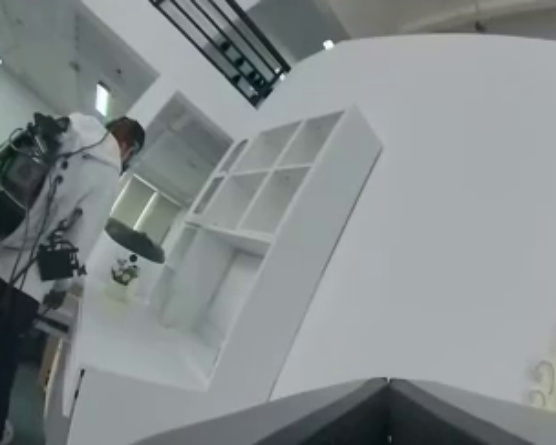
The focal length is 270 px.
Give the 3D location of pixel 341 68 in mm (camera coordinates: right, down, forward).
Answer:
(453, -1312, 2172)

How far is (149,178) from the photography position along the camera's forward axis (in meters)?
5.36

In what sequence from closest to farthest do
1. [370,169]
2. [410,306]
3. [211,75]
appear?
[410,306] < [370,169] < [211,75]

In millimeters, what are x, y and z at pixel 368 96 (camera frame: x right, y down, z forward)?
(506, -788, 1562)

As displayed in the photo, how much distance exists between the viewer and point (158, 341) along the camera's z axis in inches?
41.82

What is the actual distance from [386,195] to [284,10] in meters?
4.30

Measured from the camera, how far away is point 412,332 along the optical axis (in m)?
0.65

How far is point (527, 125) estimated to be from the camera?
68.5cm

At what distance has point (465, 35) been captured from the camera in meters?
1.28

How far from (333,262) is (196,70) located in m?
2.62

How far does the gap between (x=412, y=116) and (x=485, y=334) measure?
1.05 metres

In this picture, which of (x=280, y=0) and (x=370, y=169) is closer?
(x=370, y=169)

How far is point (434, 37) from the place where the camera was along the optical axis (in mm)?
1501

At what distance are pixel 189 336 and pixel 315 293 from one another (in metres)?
0.73

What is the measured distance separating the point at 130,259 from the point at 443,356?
1.91 meters

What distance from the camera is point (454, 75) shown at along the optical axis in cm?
112.0

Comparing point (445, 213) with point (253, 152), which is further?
point (253, 152)

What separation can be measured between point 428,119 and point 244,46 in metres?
2.97

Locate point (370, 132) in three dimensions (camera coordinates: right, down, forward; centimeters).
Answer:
(38.3, -40.3, 114.3)

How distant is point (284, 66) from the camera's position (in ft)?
10.84

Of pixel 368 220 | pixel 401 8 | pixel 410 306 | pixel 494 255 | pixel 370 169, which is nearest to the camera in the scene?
pixel 494 255

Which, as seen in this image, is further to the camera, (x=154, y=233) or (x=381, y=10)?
(x=154, y=233)

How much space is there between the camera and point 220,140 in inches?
126.67
